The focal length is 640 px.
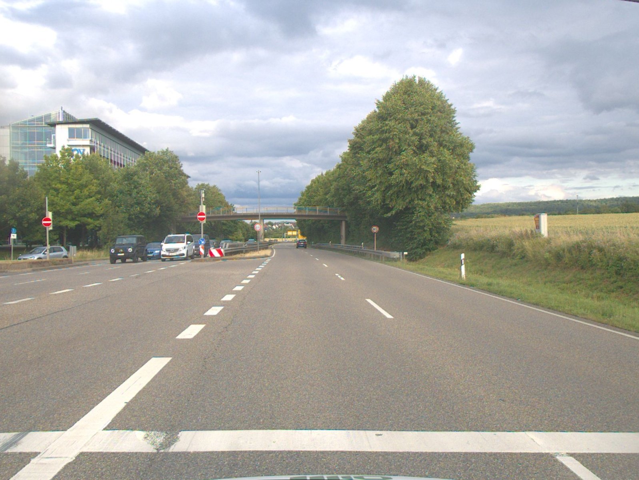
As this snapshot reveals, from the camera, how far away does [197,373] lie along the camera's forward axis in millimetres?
7347

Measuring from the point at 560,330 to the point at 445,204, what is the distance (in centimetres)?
3673

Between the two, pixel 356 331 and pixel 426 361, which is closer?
pixel 426 361

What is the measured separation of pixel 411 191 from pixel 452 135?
19.2 feet

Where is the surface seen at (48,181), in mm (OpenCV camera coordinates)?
(-33461, -6904, 79065)

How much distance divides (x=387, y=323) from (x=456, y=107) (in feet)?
142

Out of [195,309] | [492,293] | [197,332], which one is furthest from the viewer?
[492,293]

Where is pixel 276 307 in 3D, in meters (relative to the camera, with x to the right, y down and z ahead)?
(-0.96, 1.44, 14.40)

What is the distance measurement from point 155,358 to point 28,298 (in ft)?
34.2

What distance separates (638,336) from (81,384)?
28.1ft

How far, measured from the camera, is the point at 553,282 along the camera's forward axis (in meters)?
24.1

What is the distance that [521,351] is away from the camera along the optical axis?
905 cm

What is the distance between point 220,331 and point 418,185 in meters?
37.0

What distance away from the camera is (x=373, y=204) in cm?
4814

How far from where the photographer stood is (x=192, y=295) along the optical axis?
17442 mm

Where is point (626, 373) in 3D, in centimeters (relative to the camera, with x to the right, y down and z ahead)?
(359, 148, 761)

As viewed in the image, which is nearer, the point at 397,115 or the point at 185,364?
the point at 185,364

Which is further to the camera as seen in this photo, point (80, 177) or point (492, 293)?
point (80, 177)

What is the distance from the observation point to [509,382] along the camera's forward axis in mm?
7157

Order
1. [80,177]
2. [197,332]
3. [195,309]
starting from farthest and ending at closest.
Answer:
[80,177] > [195,309] > [197,332]

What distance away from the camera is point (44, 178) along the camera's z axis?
75.3 m

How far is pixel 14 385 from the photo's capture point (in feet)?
22.1

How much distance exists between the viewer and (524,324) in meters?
11.9
